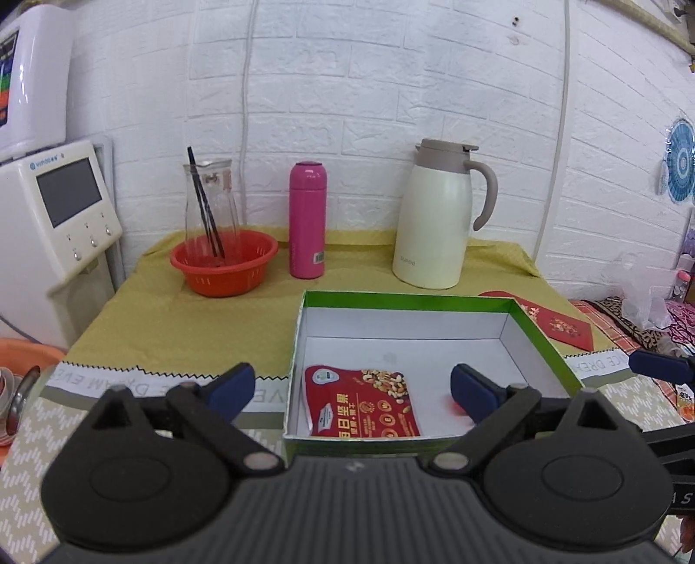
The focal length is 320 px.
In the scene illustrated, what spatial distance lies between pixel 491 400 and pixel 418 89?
0.587m

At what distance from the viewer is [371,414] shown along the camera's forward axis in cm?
28.4

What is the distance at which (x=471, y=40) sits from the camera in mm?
469

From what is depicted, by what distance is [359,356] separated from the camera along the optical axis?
386mm

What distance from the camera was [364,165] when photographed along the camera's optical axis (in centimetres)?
57.7

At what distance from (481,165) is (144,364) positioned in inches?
22.22

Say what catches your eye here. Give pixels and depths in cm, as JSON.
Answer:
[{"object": "box", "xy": [545, 343], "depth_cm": 32.7}]

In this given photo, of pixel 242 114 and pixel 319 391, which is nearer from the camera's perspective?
pixel 319 391

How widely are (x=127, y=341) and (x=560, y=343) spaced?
63.9 cm

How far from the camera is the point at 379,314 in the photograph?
40.1 centimetres

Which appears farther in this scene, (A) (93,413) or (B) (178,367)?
(B) (178,367)

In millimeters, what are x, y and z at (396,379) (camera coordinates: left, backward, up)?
(-43, -351, -103)

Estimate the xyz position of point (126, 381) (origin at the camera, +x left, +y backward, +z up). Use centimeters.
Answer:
(26.8, -29.2, -10.8)

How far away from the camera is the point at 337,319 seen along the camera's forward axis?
40.0 cm

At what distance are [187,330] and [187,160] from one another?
13.27 inches

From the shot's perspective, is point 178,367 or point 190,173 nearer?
point 178,367

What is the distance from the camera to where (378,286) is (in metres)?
0.569

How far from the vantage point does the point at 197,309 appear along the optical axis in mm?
441
